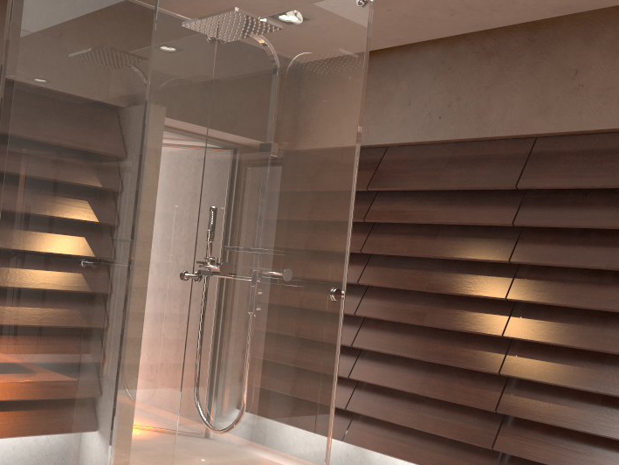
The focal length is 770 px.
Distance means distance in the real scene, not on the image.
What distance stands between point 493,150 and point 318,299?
6.62 ft

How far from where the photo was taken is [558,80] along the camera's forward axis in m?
4.01

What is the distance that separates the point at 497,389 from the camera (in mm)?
4033

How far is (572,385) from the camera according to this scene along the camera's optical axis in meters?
3.71

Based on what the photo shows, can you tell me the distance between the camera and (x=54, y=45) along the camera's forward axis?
2.85m

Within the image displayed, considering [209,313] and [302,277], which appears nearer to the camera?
[209,313]

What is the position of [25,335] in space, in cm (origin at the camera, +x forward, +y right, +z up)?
(280, -105, -38)

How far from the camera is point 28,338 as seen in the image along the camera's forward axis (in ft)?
9.22

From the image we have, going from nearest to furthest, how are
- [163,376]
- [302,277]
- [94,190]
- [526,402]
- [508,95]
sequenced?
[163,376] < [302,277] < [94,190] < [526,402] < [508,95]

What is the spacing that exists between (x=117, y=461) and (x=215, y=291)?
0.56m

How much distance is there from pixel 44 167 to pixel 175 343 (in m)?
1.03

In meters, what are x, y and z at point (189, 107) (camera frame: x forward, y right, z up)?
(2.22, -0.35, 0.36)

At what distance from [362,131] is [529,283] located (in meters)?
1.49

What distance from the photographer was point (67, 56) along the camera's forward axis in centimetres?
289

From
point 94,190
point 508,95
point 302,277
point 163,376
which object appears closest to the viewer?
point 163,376

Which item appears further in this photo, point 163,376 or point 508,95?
point 508,95

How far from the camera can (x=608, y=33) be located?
3.86m

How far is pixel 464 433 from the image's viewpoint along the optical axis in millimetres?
4087

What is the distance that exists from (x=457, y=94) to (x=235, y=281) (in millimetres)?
2487

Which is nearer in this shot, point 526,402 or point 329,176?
point 329,176

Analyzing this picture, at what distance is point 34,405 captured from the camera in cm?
283

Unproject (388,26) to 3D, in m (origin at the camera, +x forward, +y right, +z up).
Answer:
(4.12, 0.41, 1.08)

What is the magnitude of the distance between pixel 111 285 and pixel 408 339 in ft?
6.48
